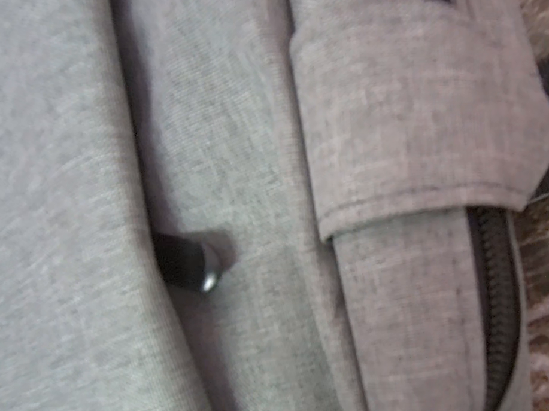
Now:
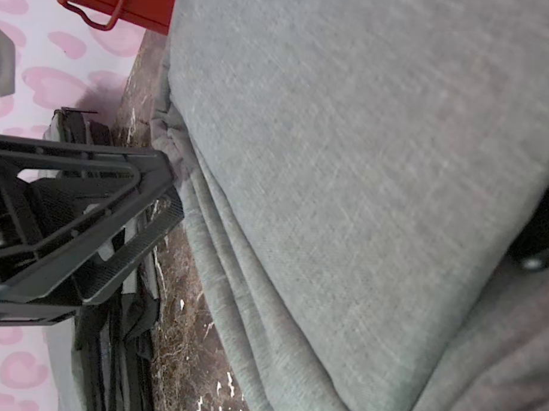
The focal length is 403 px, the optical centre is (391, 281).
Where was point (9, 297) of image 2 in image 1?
out of view
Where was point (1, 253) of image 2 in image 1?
out of view
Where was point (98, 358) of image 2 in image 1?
out of view
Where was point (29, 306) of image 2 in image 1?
out of view
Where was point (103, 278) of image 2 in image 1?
out of view
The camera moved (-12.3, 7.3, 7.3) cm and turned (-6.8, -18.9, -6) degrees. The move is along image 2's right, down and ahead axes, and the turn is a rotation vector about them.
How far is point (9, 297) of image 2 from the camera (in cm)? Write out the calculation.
In image 1: out of view, so can't triangulate
Estimated depth ~ 15.6 cm
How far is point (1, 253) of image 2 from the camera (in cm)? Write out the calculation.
In image 1: out of view, so can't triangulate
Estimated depth ~ 15.5 cm
